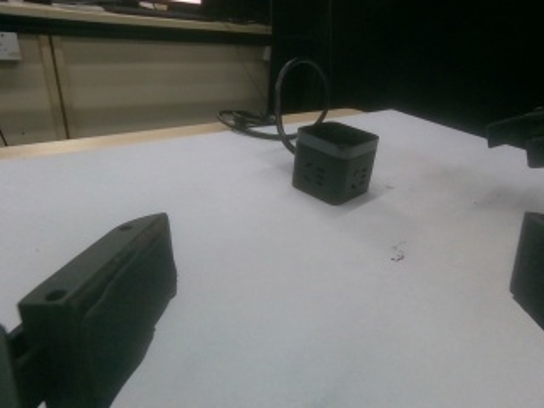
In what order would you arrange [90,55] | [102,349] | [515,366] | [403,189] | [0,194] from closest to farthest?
[102,349], [515,366], [0,194], [403,189], [90,55]

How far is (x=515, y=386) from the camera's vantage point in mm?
170

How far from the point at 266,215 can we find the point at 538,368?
20.7 cm

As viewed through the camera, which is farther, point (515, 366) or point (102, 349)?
point (515, 366)

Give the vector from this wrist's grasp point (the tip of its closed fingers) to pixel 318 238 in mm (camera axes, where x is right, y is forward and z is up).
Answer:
(16, 169, -19)

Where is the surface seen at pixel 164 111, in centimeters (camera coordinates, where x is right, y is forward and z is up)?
(-44.7, 159.6, 38.9)

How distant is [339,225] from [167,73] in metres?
1.44

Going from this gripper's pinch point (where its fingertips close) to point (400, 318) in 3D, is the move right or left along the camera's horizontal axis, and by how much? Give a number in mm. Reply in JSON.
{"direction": "right", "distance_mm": 55}

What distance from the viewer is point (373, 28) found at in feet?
3.58

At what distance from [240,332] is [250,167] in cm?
22.8

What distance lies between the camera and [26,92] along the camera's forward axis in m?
1.28

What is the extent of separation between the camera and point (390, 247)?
275 mm

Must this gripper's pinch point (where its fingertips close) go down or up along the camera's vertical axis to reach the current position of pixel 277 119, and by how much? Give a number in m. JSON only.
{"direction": "up", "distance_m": 0.100}

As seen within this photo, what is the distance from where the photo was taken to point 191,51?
1.57 m

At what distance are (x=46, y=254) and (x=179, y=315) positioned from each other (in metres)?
0.10

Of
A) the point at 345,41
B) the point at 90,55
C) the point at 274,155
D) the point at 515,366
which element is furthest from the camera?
the point at 90,55

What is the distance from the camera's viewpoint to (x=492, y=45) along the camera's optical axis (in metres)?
0.76

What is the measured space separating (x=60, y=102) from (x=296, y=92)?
84.3 centimetres

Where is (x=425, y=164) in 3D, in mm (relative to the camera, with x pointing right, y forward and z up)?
(195, 451, 51)

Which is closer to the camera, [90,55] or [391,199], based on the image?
[391,199]

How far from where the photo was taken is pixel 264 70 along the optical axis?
1843 millimetres

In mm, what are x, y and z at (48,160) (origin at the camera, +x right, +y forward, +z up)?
(-211, 371, 41)

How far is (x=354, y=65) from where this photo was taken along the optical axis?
1.17m

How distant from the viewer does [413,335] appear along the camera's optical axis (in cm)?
19.8

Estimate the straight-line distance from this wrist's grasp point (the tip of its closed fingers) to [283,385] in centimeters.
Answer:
9.5

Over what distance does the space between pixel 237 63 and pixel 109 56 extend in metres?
0.56

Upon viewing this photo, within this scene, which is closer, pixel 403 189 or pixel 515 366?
pixel 515 366
